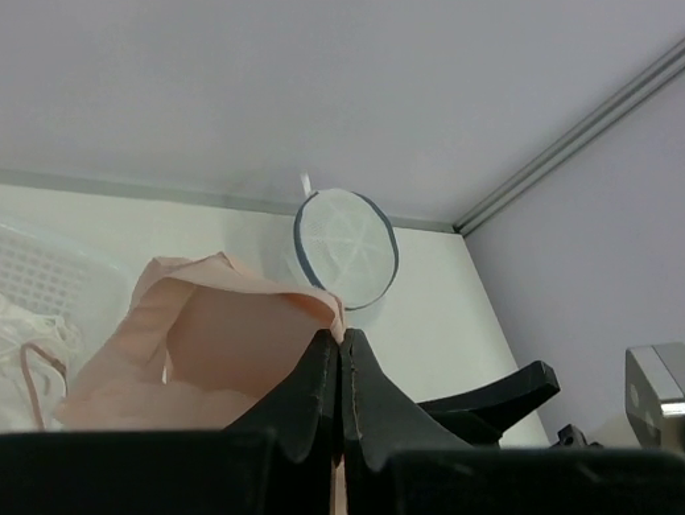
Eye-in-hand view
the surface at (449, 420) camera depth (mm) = 266
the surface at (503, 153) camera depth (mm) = 880
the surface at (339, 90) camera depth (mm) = 640
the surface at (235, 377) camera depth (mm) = 180
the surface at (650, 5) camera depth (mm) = 667
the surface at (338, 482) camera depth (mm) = 98
